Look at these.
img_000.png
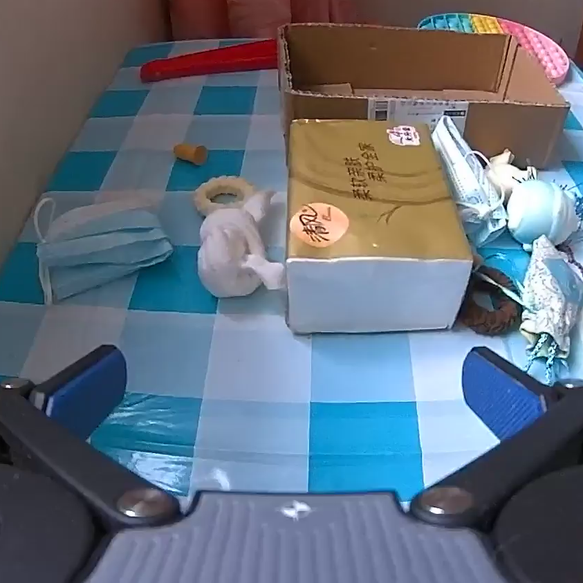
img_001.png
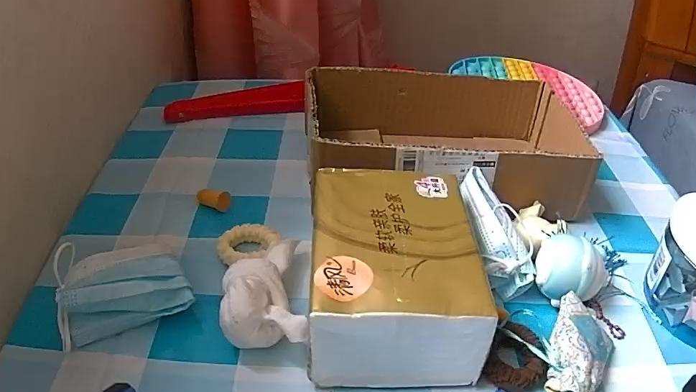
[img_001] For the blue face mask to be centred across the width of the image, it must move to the right.
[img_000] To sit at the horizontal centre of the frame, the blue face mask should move right.
